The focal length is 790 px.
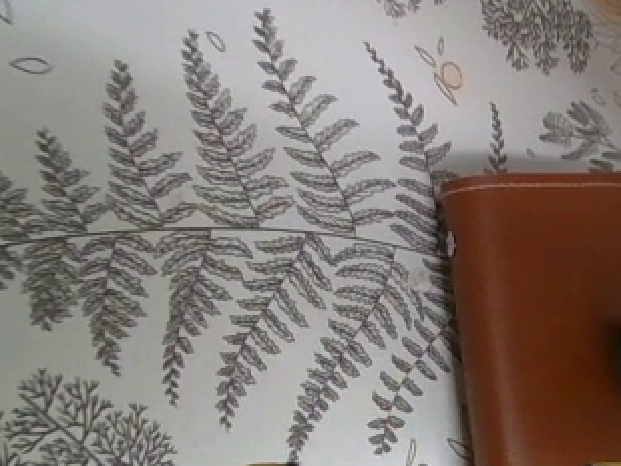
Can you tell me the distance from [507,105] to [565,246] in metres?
0.046

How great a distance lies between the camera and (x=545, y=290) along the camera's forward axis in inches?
7.66

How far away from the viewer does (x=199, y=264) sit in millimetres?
167

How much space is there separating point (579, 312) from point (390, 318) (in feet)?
0.171

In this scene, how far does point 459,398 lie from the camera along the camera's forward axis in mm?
196

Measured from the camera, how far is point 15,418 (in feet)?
0.481

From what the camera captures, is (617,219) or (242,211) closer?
(242,211)

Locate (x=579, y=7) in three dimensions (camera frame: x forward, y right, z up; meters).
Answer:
(0.243, 0.087, 0.074)

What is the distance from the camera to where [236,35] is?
0.179 m

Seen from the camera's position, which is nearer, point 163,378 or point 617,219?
point 163,378

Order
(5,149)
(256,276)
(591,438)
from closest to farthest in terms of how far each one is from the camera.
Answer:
(5,149), (256,276), (591,438)

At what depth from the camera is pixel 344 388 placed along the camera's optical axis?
0.180 m

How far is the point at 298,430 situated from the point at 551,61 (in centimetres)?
13.6

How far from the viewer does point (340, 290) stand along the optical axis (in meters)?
0.183

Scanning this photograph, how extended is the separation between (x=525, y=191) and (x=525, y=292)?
2.6 cm

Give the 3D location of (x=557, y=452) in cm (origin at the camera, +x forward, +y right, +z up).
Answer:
(18.9, 6.1, -5.5)

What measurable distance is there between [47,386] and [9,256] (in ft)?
0.081

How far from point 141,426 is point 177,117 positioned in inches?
2.47

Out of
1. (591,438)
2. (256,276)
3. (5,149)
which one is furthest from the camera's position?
(591,438)

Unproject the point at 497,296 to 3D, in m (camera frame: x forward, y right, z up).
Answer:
(0.189, 0.046, -0.016)

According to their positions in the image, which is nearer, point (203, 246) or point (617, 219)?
point (203, 246)

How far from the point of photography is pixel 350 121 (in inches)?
7.54

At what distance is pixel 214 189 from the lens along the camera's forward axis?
17.1 centimetres
